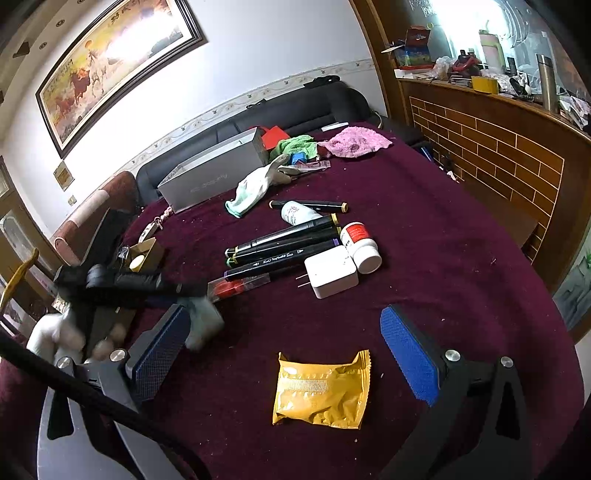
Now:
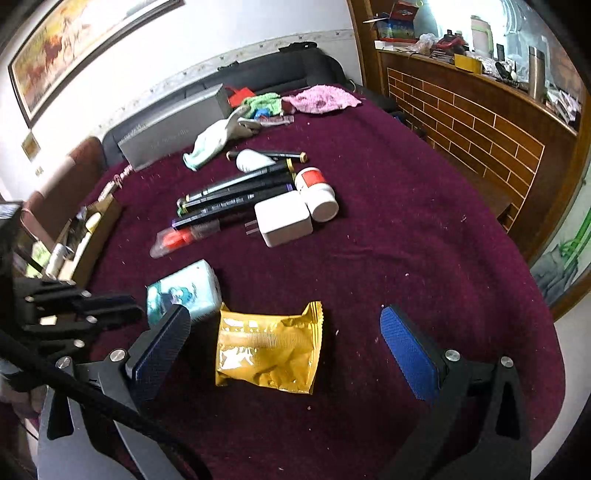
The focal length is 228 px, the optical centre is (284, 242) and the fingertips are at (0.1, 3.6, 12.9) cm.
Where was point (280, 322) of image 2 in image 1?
[334, 370]
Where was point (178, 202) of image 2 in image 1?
[226, 252]
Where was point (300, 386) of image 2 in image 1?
[349, 423]
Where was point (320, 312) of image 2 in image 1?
[368, 359]
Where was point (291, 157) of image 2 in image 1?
[334, 208]
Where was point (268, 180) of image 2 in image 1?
[315, 234]
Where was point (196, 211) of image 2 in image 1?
[248, 263]
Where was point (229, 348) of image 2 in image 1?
[287, 393]
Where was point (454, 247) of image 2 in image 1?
[483, 289]
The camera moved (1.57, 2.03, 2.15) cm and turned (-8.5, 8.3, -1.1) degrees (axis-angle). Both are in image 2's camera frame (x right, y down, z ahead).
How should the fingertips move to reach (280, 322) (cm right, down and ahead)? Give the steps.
Same point in image 1: (334, 370)
Lens distortion: too large to triangulate
Depth by eye ≈ 14.5 cm
Right of the camera ≈ -0.2 cm
Down from the camera ≈ 5.3 cm
From the fingertips = (right, down, depth) − fingertips = (-0.2, 5.3, 14.5) − (0.1, 3.6, 12.9) = (-0.3, 1.7, 1.6) cm
If I closed now, would that point be between the fingertips? no
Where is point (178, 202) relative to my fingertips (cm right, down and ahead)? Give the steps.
Same point in image 1: (226, 252)
Lens distortion: too large to triangulate
Depth by eye ≈ 29.7 cm
Right of the camera ≈ -15.1 cm
Down from the camera ≈ -5.7 cm
From the fingertips = (right, down, depth) − fingertips = (-15.1, -5.7, 29.7) − (0.1, 3.6, 12.9) = (-15.2, -9.3, 16.8) cm
If I closed now, would that point be between the fingertips? no
